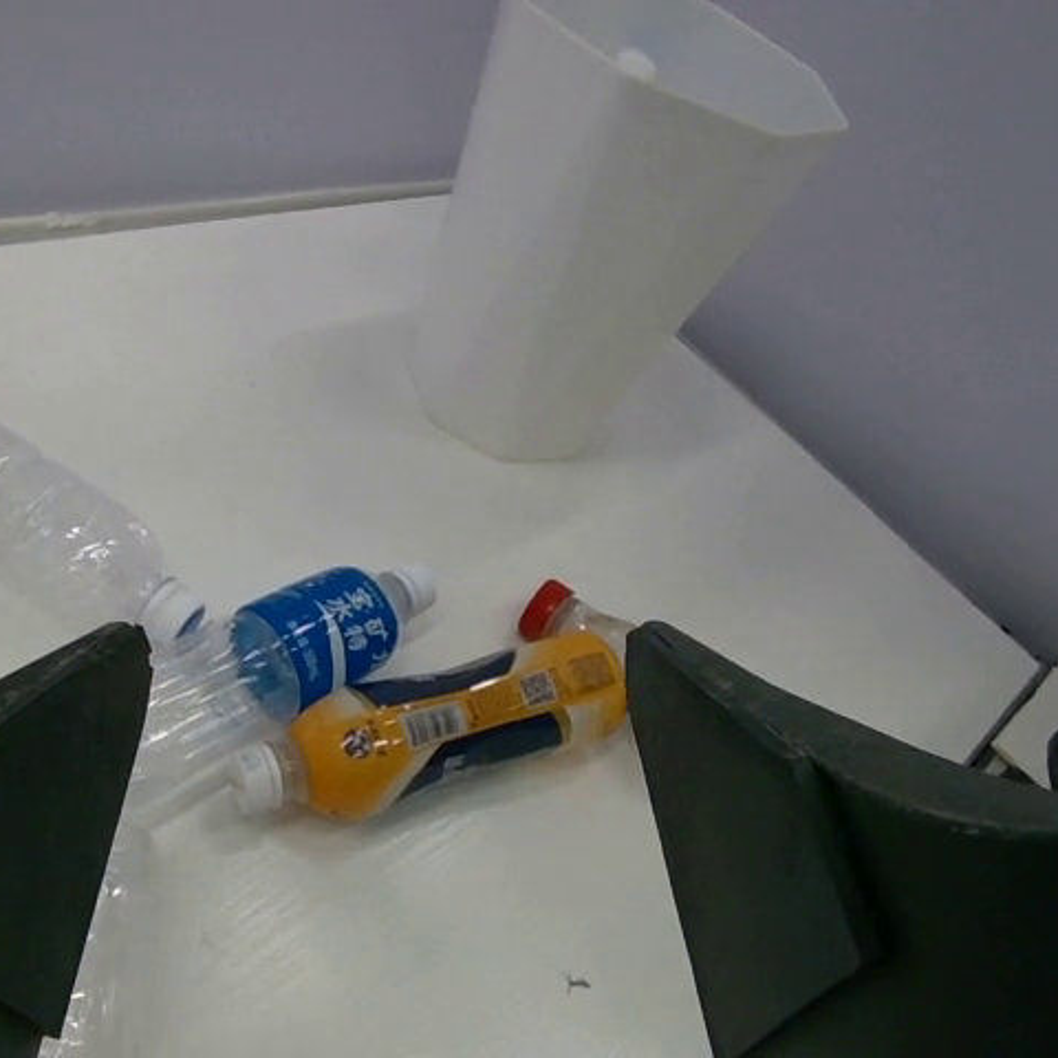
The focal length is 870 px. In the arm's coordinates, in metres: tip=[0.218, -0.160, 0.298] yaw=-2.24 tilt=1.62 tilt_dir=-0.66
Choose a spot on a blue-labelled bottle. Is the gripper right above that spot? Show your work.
Blue-labelled bottle: at (234, 682)
Where the gripper would land: (199, 1028)
Error right in the image: about -0.009 m (measured parallel to the ground, though from here the point appears right of the landing spot)
Error up in the image: about 0.161 m
Image right, in the arm's axes = (cos(yaw), sin(yaw)) = (cos(-2.24), sin(-2.24)) = (-0.620, -0.784)
Image up, in the arm's axes = (-sin(yaw), cos(yaw)) = (0.784, -0.620)
Move = error right * image right + error up * image up = -0.009 * (-0.620, -0.784) + 0.161 * (0.784, -0.620) = (0.132, -0.093) m
Target = tip + move = (0.218, -0.160) + (0.132, -0.093) = (0.350, -0.253) m
Length of the move = sqrt(0.132^2 + (-0.093)^2) = 0.161 m
Lined up (within 0.02 m)? 0.161 >= 0.02, so no
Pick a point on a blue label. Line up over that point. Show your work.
Blue label: at (333, 618)
Where the gripper would land: (199, 1028)
Error right in the image: about 0.033 m
Error up in the image: about 0.176 m
Image right, in the arm's axes = (cos(yaw), sin(yaw)) = (cos(-2.24), sin(-2.24)) = (-0.620, -0.784)
Image up, in the arm's axes = (-sin(yaw), cos(yaw)) = (0.784, -0.620)
Move = error right * image right + error up * image up = 0.033 * (-0.620, -0.784) + 0.176 * (0.784, -0.620) = (0.118, -0.135) m
Target = tip + move = (0.218, -0.160) + (0.118, -0.135) = (0.336, -0.295) m
Length of the move = sqrt(0.118^2 + (-0.135)^2) = 0.179 m
Lined up already (within 0.02 m)? 0.179 >= 0.02, so no
